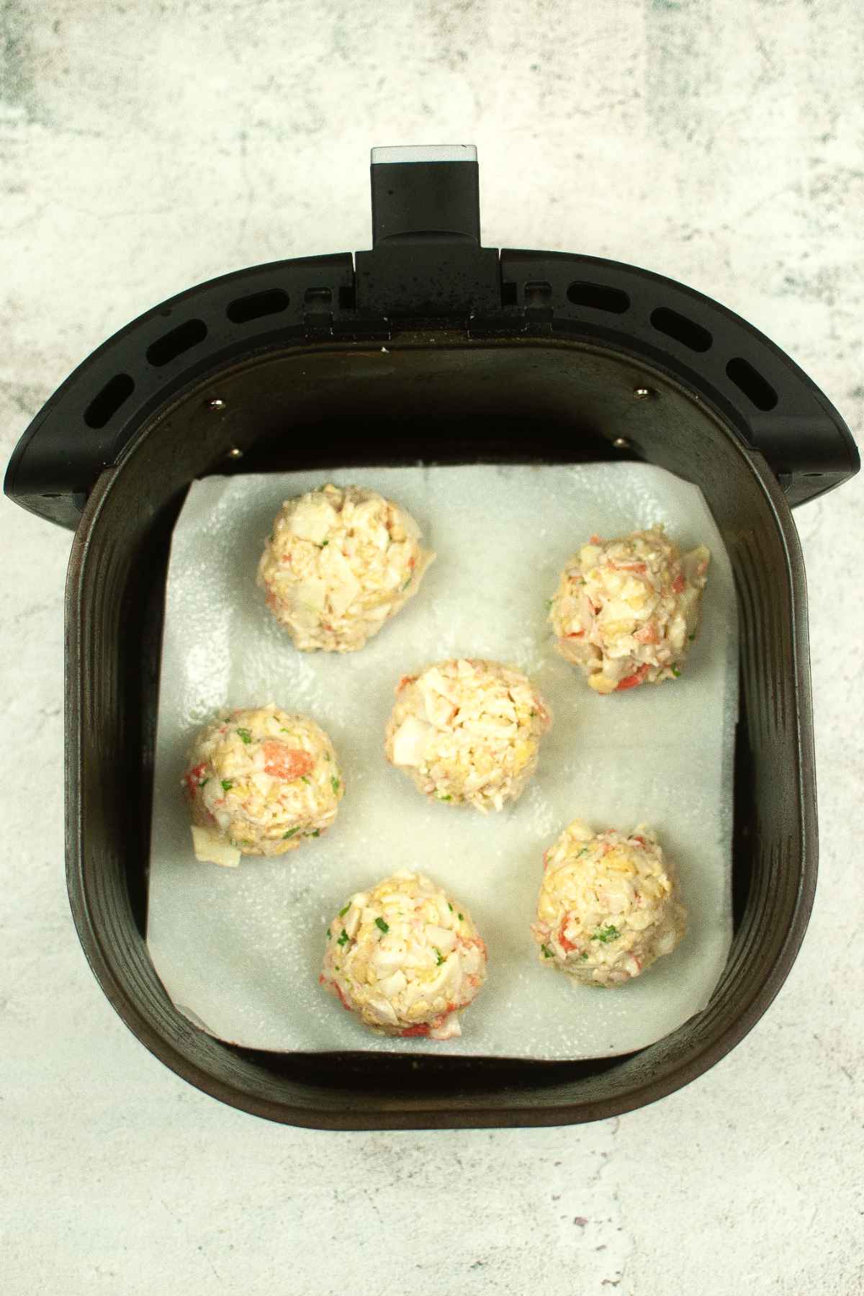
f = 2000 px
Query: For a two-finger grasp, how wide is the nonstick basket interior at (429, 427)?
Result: Approximately 22.0 centimetres.
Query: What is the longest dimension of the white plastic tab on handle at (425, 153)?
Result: Approximately 2.7 centimetres.
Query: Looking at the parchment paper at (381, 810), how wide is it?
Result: Approximately 21.3 centimetres.
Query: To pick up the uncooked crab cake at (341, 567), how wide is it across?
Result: Approximately 4.8 centimetres.
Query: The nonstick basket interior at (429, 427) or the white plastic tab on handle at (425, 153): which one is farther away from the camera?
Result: The nonstick basket interior.
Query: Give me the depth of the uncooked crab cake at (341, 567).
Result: Approximately 57.8 centimetres.
